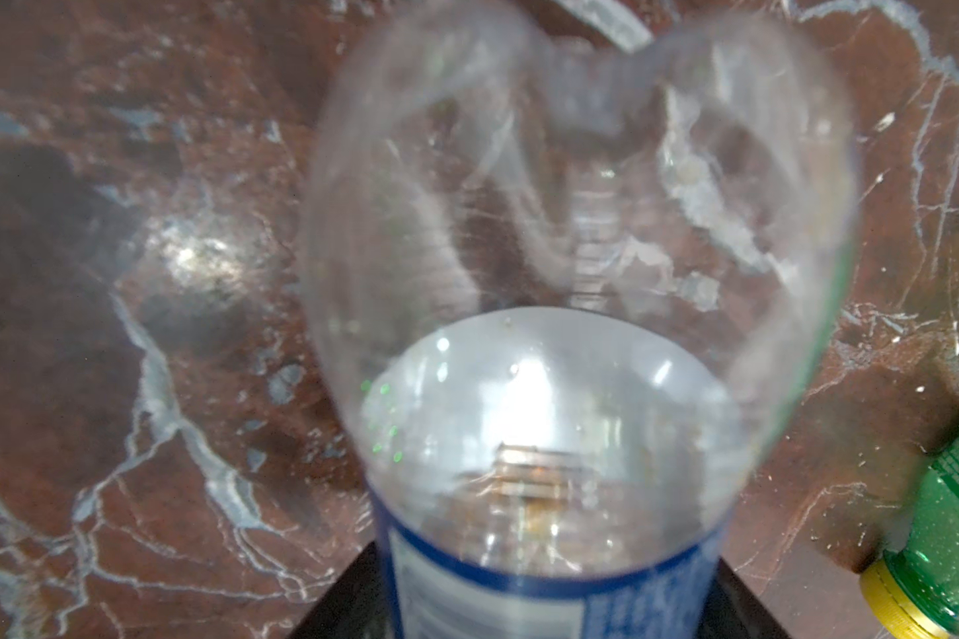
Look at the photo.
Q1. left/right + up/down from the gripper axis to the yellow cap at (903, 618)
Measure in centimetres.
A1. Move the gripper 14.9 centimetres to the right and 9.5 centimetres down.

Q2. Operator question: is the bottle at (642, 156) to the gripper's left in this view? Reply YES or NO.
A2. NO.

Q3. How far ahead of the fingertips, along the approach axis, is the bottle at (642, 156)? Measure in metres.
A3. 0.035 metres from the fingertips.

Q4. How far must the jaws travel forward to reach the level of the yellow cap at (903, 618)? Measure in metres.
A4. It's 0.045 metres.

